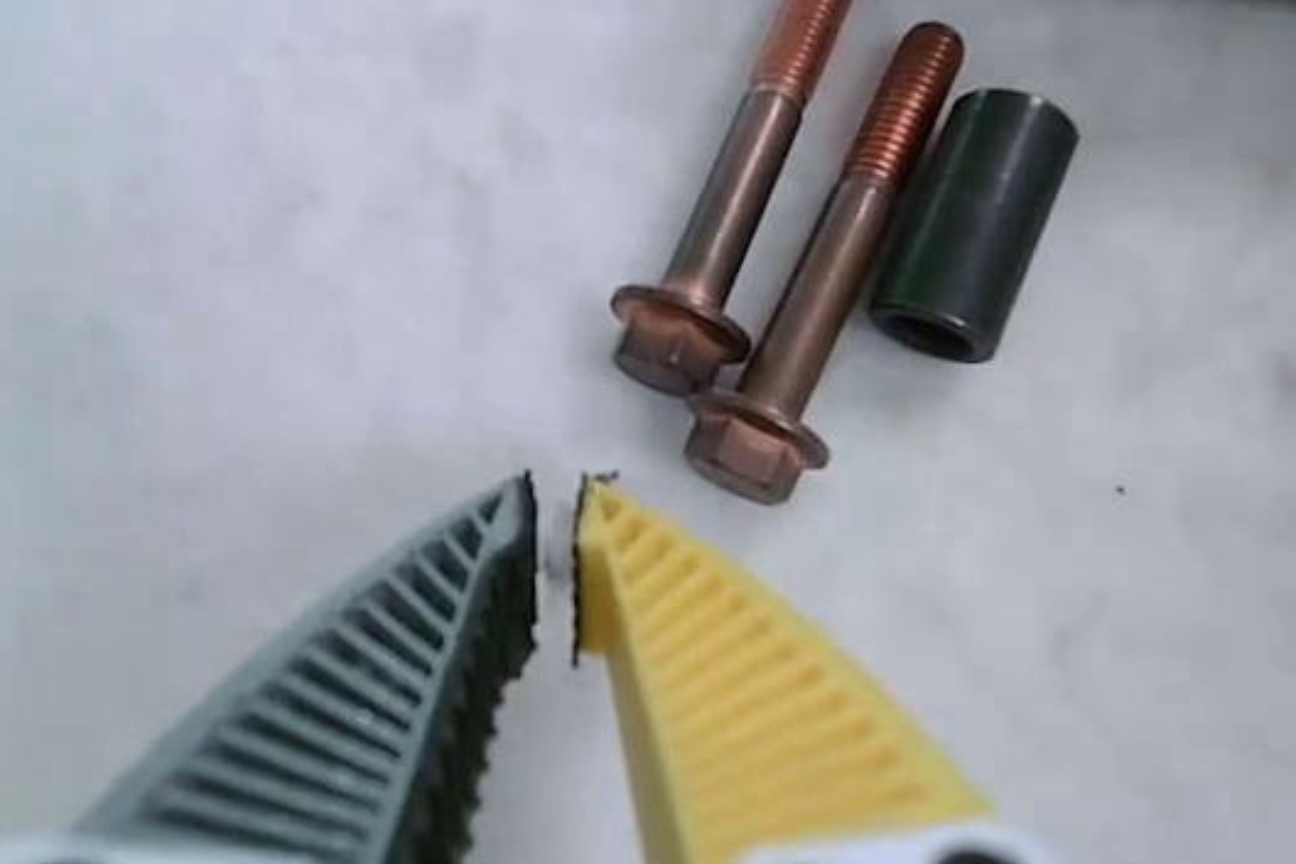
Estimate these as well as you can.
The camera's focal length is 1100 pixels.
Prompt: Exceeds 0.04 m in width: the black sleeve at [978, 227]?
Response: No.

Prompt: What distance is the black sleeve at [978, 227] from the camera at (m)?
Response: Roughly 0.145 m.

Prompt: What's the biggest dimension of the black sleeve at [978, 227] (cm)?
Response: Roughly 3.7 cm.

